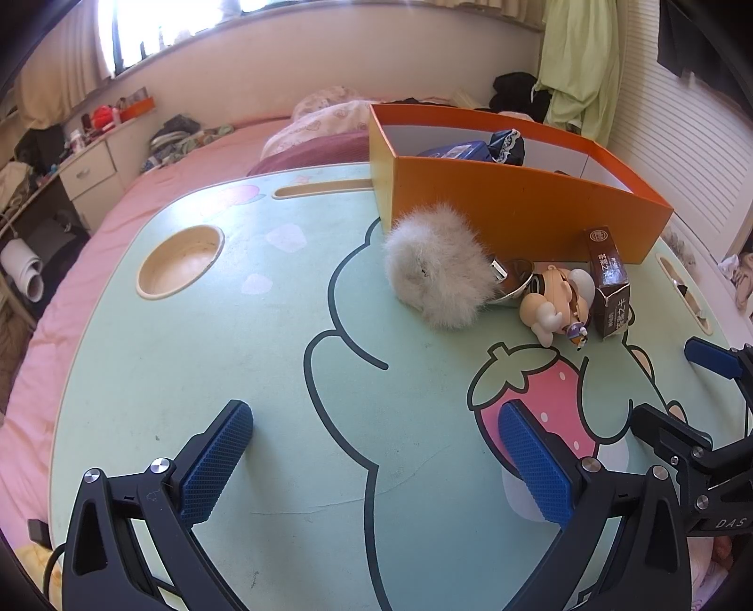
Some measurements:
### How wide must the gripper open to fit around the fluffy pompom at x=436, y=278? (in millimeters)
approximately 47 millimeters

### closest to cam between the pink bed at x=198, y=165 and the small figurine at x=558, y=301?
the small figurine

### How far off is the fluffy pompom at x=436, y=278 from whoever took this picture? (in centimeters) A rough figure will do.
approximately 11 centimeters

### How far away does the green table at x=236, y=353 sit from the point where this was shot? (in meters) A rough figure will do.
approximately 0.13 meters

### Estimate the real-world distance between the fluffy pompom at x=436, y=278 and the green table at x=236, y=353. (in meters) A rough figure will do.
approximately 0.10 meters

